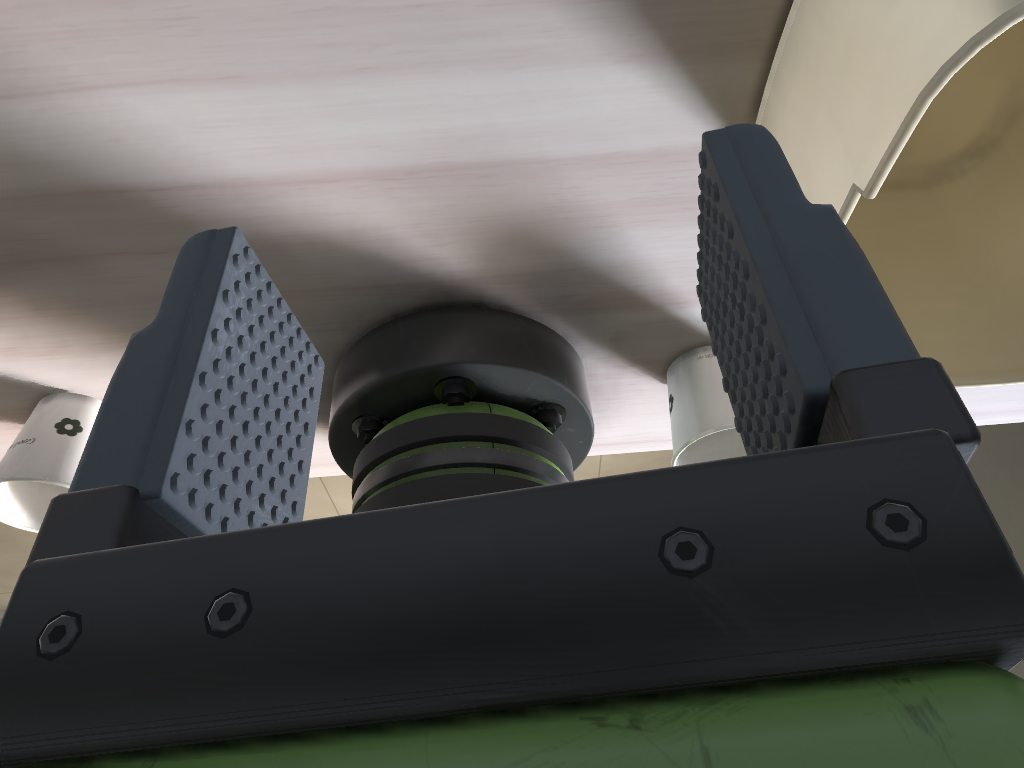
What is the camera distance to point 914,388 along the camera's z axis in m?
0.074

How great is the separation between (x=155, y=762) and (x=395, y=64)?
30.8 cm

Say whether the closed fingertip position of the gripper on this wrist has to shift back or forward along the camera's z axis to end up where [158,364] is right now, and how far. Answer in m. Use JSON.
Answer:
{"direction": "back", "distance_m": 0.030}

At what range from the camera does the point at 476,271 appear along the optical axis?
16.31 inches

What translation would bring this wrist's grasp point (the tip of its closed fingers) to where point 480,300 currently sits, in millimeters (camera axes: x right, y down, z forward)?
(-14, -29, 304)

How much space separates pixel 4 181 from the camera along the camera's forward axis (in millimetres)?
347

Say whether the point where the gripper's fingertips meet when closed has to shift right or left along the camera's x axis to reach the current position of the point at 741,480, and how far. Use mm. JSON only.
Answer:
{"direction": "right", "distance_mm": 26}

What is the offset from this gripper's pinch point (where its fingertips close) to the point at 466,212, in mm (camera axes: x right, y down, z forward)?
(-20, -70, 251)

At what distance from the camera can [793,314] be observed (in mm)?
85

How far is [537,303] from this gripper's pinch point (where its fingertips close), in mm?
311

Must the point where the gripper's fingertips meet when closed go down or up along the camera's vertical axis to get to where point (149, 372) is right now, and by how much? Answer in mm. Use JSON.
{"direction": "down", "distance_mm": 20}

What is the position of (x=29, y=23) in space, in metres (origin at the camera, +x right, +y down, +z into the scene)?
(-0.198, -0.148, 0.291)

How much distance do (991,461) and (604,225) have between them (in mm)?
1459

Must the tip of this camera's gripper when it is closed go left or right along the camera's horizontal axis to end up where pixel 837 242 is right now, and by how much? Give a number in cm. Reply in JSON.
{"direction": "right", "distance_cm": 4.6}

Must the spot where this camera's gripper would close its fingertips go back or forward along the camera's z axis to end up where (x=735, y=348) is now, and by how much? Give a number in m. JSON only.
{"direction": "back", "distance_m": 0.021}

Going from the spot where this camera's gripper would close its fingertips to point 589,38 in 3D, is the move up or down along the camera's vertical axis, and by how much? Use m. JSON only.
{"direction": "up", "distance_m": 0.129}

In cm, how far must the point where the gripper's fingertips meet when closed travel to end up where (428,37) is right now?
22.0

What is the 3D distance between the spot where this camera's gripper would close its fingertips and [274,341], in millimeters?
40

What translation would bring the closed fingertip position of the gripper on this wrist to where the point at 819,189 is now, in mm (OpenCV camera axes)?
(119, -50, 132)

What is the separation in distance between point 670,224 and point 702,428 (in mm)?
128
